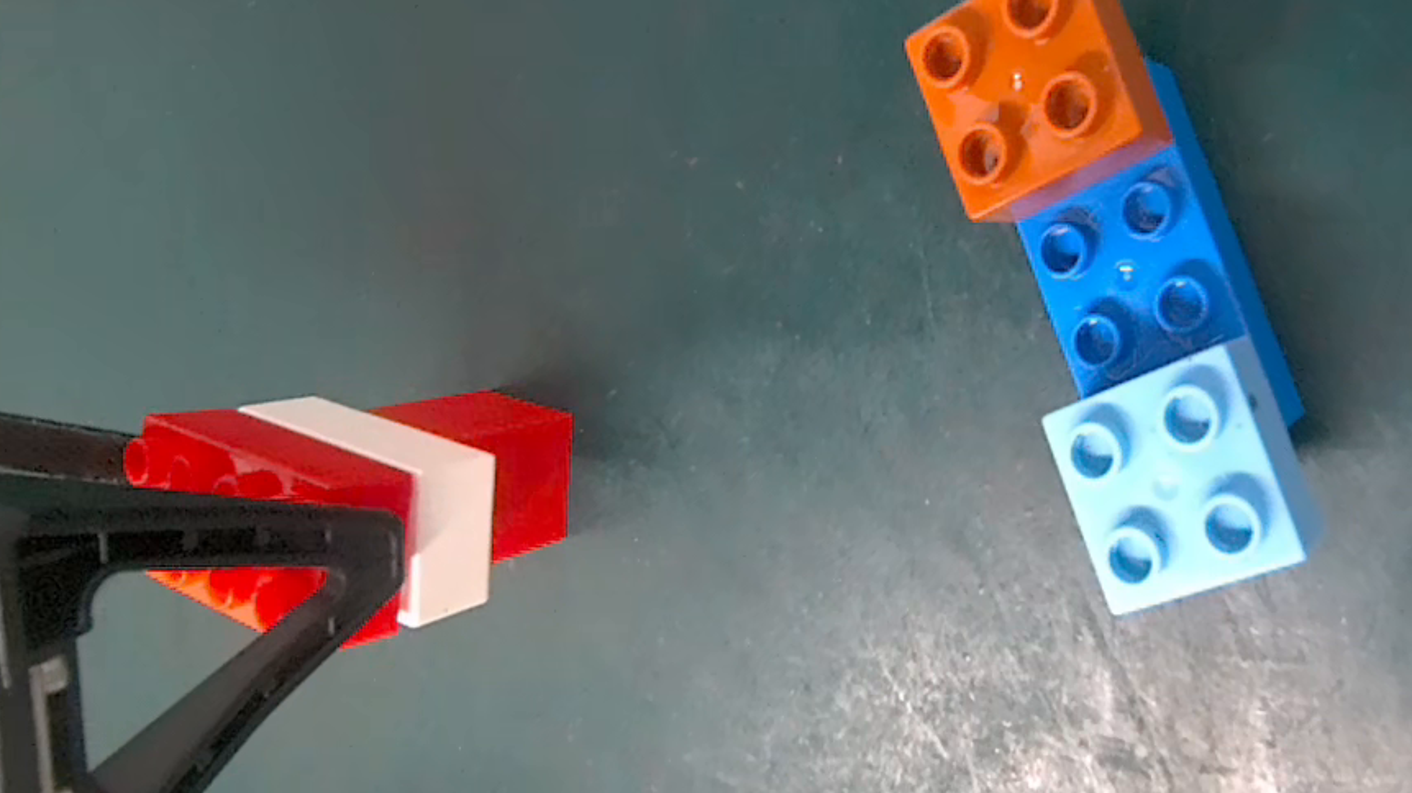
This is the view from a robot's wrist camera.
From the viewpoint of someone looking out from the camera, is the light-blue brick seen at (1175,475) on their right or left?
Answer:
right
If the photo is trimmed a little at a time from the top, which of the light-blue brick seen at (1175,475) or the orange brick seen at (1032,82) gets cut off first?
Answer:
the orange brick
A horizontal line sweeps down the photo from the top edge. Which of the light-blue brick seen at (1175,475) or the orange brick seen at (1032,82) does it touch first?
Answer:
the orange brick
